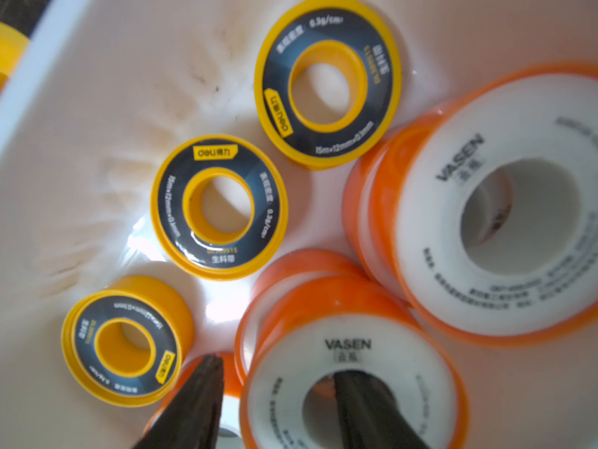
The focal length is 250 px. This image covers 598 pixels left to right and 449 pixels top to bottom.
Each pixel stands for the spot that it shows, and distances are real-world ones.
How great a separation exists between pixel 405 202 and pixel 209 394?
0.080 m

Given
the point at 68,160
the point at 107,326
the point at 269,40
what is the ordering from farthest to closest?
the point at 107,326 > the point at 269,40 > the point at 68,160

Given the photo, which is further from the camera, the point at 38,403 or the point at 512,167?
the point at 38,403

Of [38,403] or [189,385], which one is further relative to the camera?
[38,403]

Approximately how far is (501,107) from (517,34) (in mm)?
75

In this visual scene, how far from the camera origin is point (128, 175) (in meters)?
0.093

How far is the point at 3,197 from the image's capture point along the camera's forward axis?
0.182 feet

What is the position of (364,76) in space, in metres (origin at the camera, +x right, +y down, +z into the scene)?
(0.023, -0.050, 0.093)

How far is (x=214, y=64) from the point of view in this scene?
0.303ft

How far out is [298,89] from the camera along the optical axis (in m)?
0.107

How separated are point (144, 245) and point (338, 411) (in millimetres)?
106

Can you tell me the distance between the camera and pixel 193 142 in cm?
9.4

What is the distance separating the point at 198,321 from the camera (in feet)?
0.416

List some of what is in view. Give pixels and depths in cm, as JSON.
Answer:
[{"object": "top spool", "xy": [367, 338], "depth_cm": 7.8}]

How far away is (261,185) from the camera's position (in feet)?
0.324

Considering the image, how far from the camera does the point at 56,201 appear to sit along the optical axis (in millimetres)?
71

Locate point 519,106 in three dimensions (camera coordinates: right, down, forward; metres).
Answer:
(0.054, -0.027, 0.066)

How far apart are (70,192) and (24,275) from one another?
37 millimetres
